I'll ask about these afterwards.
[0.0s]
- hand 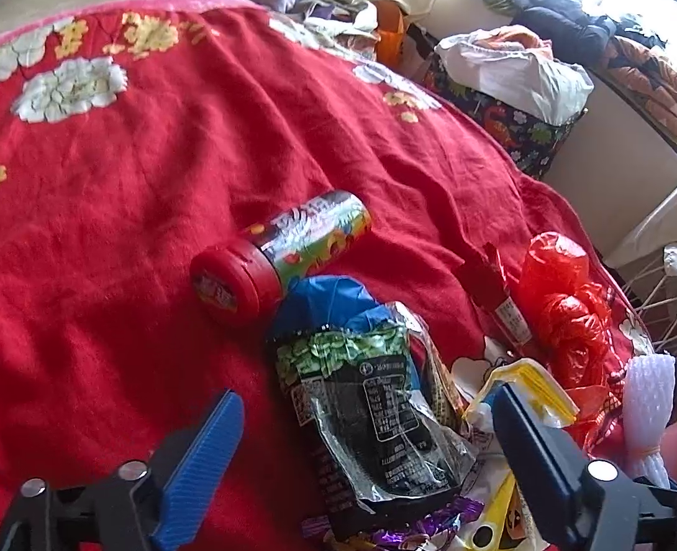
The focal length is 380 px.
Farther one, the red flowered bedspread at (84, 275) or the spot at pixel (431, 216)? spot at pixel (431, 216)
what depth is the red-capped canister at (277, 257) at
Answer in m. 0.142
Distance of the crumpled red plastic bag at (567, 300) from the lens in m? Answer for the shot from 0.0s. 0.183
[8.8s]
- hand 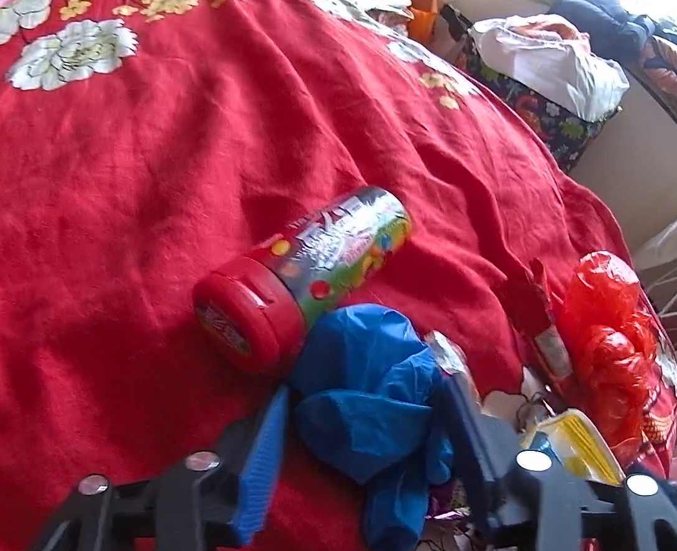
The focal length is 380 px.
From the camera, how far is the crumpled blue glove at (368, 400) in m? 0.105
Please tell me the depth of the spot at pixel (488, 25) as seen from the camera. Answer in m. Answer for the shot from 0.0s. 1.229
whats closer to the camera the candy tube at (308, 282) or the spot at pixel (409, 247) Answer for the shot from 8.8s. candy tube at (308, 282)
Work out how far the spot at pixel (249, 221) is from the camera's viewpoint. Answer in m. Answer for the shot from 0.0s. 0.188
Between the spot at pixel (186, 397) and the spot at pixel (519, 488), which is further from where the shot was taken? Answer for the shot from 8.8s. spot at pixel (186, 397)
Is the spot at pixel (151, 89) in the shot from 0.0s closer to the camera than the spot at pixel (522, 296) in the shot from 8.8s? no
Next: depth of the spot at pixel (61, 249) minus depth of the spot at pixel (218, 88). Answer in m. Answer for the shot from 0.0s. -0.133
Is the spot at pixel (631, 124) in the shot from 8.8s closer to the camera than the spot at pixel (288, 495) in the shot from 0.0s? no
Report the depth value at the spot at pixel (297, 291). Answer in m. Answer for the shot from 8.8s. 0.111
